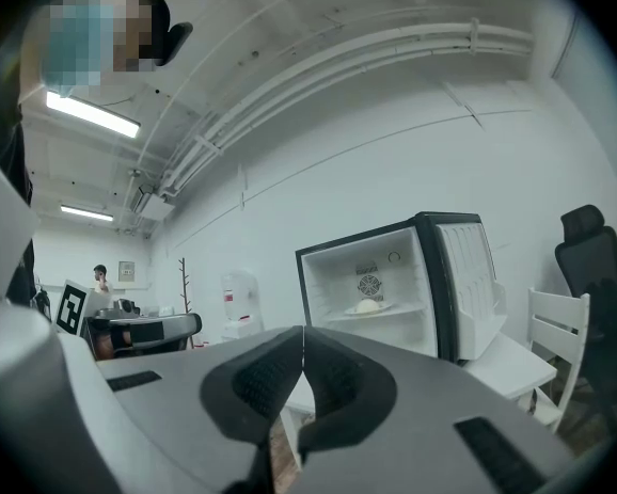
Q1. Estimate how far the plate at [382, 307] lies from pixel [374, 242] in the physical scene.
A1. 21.5cm

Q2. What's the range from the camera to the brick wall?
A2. not in this picture

